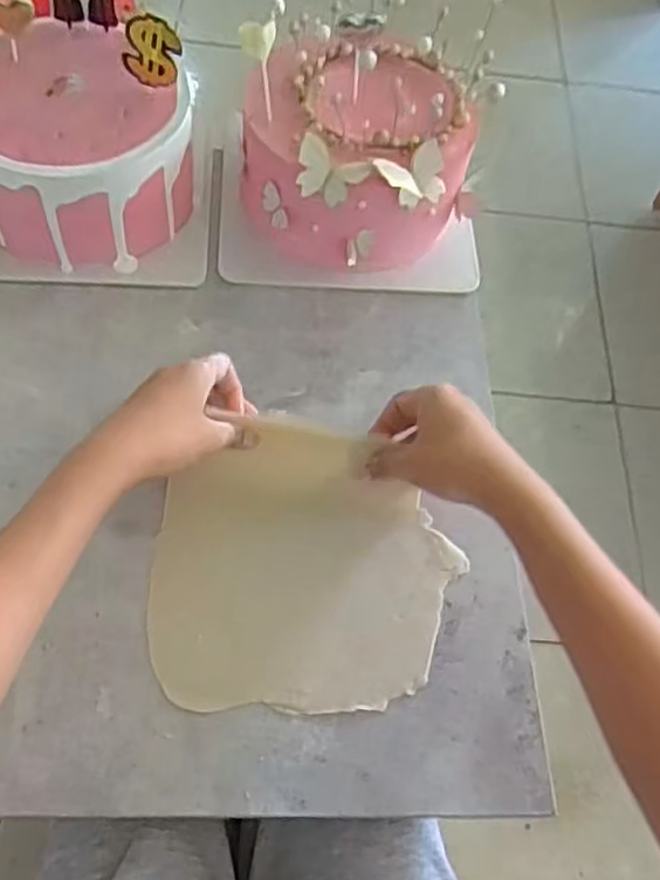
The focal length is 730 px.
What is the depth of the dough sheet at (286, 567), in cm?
47.1
